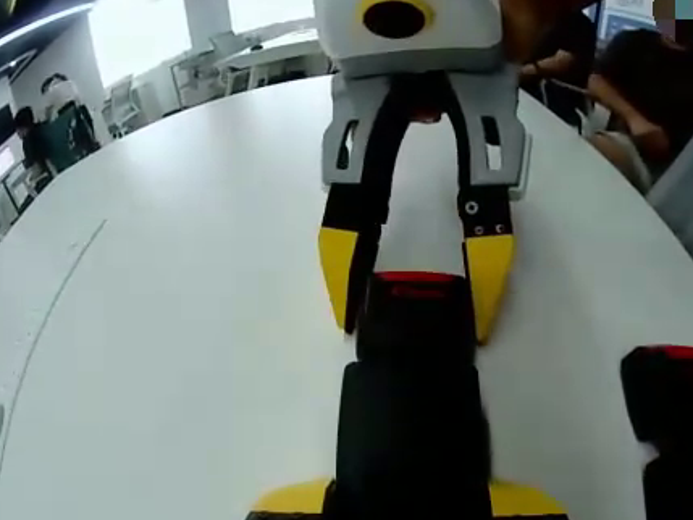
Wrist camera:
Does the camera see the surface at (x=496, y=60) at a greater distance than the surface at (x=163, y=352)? No
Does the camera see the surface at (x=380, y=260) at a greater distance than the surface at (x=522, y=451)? Yes
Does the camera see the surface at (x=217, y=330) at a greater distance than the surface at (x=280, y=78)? No
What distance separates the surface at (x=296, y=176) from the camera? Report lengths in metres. 0.29
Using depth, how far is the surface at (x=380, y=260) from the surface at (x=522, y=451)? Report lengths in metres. 0.13
